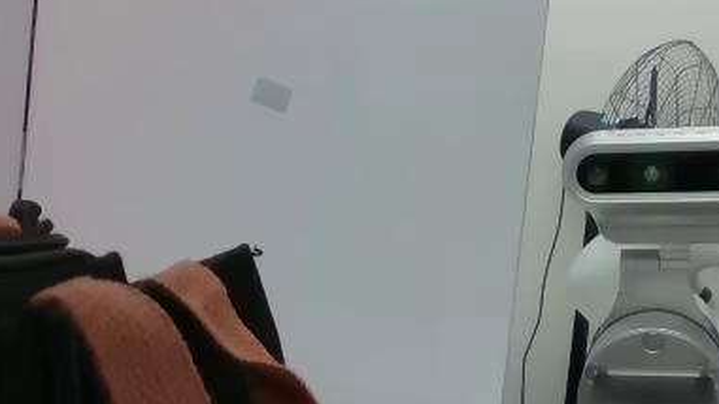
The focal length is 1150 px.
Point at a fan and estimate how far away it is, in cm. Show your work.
Location: (661, 85)
Edge pixels: (615, 85), (717, 82)
Apparent size = √((717 - 615)² + (85 - 82)²) = 102 px
True size ≈ 23.6 cm
Distance from the camera = focal length · true size / apparent size = 1150 · 23.6 / 102 = 266.1 cm
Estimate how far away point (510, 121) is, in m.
0.871
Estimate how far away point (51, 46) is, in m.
0.938
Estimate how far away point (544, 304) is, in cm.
288.5
